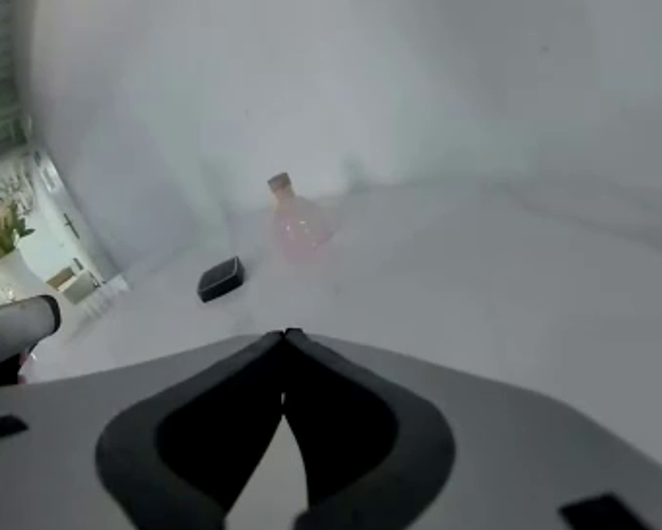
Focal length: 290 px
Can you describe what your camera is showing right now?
My closed gripper is pointing at a pale, shiny surface with a small pink stoppered bottle and a little black box-like object on it, and part of a room with a green plant shows at the left edge.

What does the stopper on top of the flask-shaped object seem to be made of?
It looks like it is made of cork.

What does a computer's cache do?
A cache keeps recently or often used data close at hand so the computer can get to it faster.

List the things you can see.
I can see a pink bottle with a stopper, a small black object, a pale surface, a green plant at the left edge and my dark gripper fingers.

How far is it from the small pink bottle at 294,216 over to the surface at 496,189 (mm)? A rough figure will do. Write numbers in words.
Two hundred fifty-one millimetres

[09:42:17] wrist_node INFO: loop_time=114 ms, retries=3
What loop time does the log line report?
The log line reports a loop time of 114 ms.

